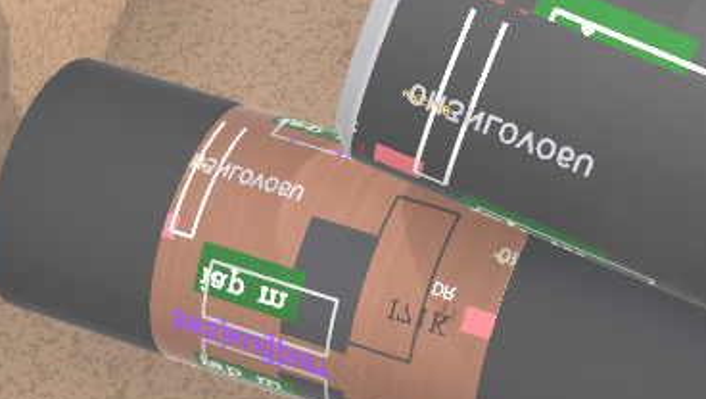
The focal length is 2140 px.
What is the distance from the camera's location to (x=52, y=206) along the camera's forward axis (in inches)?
18.46

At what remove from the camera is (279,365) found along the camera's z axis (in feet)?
1.517

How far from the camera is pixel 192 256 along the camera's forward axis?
460 mm

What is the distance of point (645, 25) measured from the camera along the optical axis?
15.64 inches

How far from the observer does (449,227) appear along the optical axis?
1.476 feet

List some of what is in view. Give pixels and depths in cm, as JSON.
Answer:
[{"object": "can", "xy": [678, 117], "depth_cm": 39.4}, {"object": "bottle", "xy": [463, 321], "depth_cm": 44.3}]
